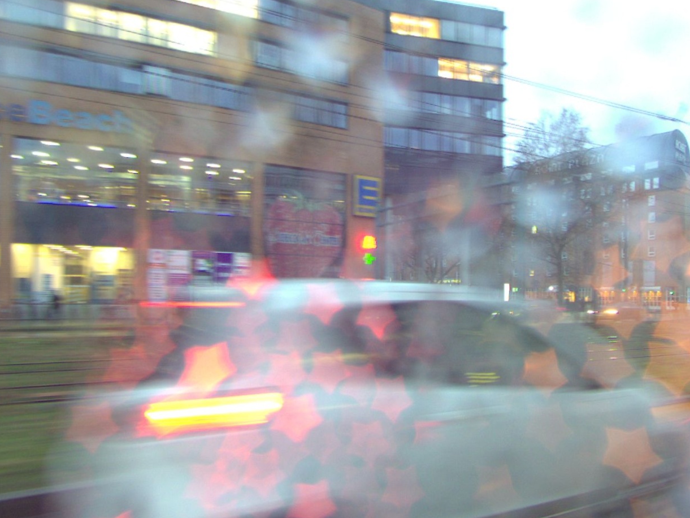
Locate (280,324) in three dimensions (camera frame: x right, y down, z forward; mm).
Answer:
(-280, 270, 2378)

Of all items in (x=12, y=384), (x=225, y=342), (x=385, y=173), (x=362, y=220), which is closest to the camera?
(x=225, y=342)

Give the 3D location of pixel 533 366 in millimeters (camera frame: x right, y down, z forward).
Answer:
(931, 509, 2742)

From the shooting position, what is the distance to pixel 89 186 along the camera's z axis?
34508mm

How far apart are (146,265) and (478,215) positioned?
20956mm

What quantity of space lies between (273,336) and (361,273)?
4087cm

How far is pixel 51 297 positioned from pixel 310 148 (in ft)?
99.2

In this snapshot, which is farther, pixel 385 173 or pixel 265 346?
pixel 385 173

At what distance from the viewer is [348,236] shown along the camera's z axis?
4274 cm

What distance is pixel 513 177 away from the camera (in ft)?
87.7

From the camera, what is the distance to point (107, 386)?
8.88 meters

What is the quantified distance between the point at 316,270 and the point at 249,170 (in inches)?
333

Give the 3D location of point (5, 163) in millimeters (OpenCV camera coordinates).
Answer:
(-19891, -5336, 32594)

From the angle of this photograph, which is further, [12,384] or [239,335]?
[12,384]

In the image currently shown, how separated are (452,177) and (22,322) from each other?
35.5 metres

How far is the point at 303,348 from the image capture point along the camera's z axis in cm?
235

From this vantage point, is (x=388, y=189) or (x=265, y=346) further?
(x=388, y=189)

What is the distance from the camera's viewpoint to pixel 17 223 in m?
32.9

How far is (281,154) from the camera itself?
6.24 m

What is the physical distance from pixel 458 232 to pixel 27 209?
33917mm

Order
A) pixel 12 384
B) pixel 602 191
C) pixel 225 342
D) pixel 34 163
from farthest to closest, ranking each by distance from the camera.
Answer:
1. pixel 602 191
2. pixel 34 163
3. pixel 12 384
4. pixel 225 342

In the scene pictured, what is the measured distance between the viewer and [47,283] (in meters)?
33.4

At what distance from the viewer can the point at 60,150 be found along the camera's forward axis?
111 ft
